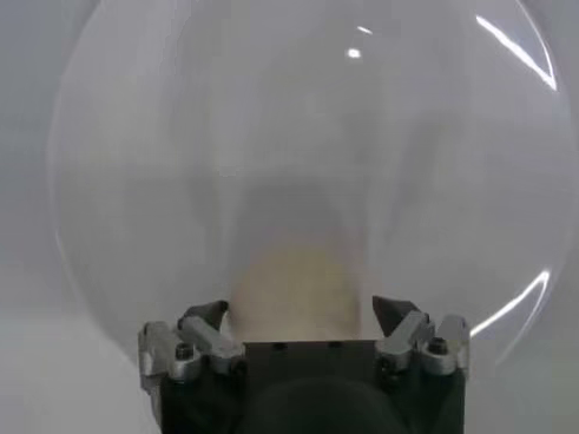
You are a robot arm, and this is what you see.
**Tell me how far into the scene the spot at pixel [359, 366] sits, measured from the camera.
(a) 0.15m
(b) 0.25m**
(a) 0.15m

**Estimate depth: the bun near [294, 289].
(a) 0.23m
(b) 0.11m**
(a) 0.23m

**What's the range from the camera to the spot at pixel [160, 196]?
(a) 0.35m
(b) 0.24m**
(b) 0.24m

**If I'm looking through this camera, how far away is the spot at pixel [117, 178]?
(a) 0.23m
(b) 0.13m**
(a) 0.23m

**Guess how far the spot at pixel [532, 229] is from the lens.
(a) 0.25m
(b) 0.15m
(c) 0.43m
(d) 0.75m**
(a) 0.25m

